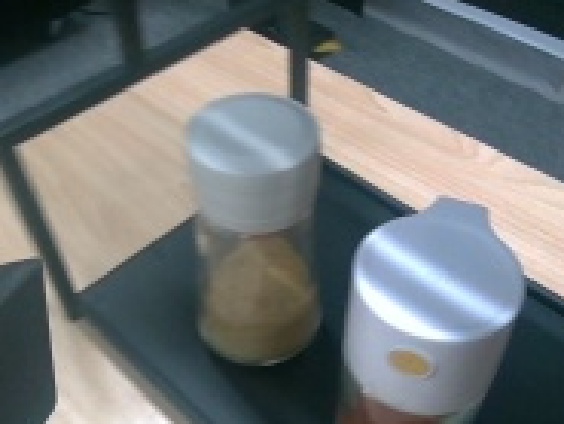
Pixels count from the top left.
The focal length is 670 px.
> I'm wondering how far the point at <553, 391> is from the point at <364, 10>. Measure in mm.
1843
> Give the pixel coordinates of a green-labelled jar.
not in this picture
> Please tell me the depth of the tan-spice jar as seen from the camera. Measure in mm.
302
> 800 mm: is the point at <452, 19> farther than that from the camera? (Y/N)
Y
